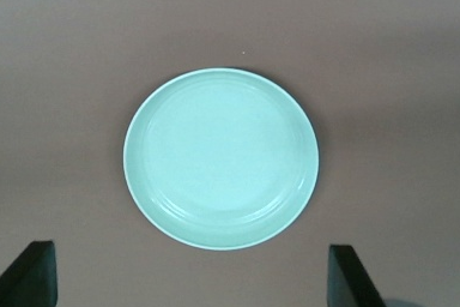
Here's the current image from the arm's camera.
[request] Could you work out how far sideways the hand must move to line up with the blue plate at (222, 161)? Measure in cm.
[reply] 0.9 centimetres to the right.
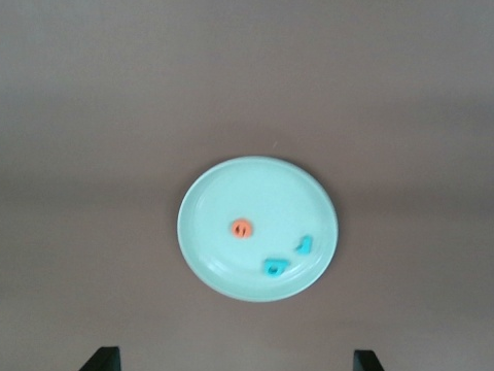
[request] Could you work out how far sideways the hand must move to line up with the blue plate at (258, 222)? Measure in cm.
[reply] 0.4 centimetres to the right.
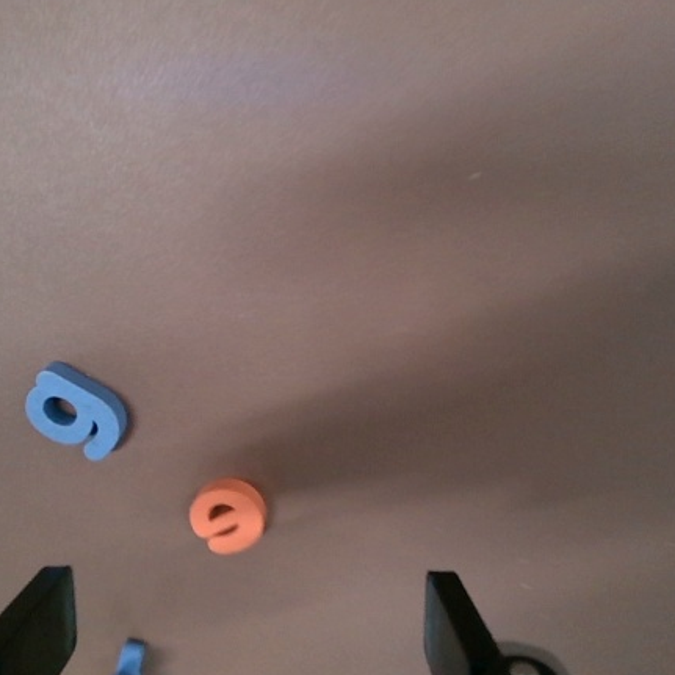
[request] Could you work out how far sideways the hand must move to line up with the blue looped letter at (97, 420)?
A) 5.4 centimetres to the left
B) 5.4 centimetres to the right
[reply] A
